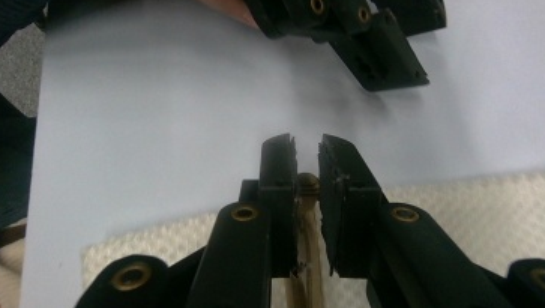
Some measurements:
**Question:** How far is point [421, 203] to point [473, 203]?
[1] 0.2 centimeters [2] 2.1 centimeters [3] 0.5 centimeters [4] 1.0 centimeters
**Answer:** [2]

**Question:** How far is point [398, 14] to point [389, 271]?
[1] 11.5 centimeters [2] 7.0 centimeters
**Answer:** [1]

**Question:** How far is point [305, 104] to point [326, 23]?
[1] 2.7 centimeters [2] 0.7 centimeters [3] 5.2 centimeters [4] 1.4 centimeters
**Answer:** [3]

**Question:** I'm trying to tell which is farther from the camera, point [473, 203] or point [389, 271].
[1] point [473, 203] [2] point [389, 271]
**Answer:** [1]

